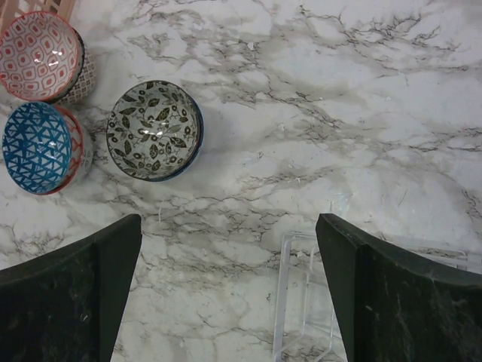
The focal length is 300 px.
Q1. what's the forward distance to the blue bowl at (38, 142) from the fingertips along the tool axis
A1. 230 mm along the approach axis.

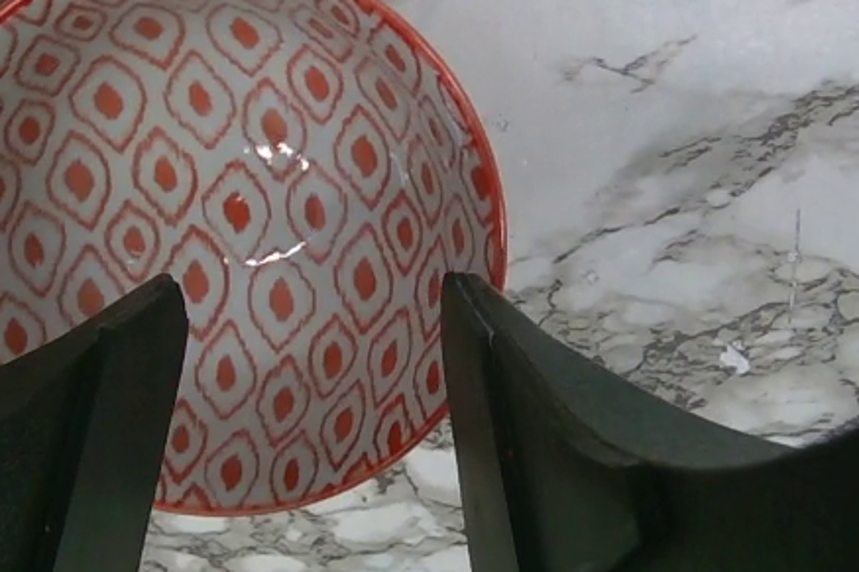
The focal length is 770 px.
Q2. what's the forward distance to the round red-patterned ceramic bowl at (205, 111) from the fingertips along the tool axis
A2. 54 mm along the approach axis.

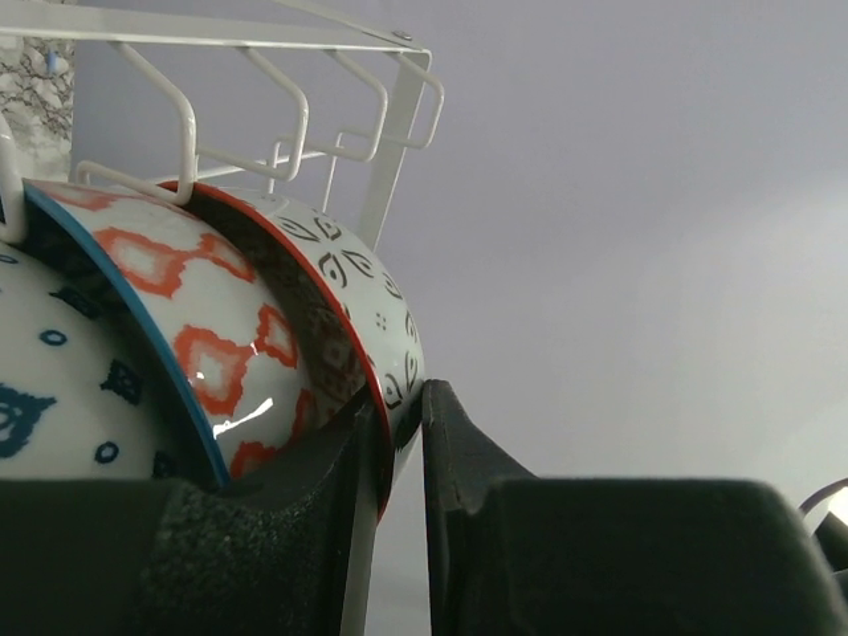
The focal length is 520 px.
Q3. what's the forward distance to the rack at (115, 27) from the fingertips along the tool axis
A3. 38 mm along the approach axis.

